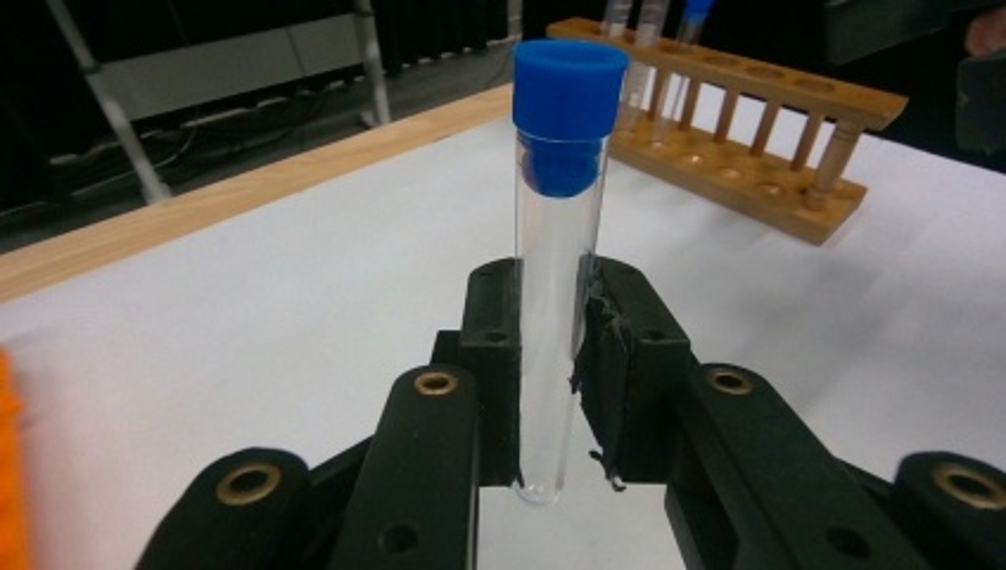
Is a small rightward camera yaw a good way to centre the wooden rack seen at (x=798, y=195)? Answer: yes
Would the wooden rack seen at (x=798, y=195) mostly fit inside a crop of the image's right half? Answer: yes
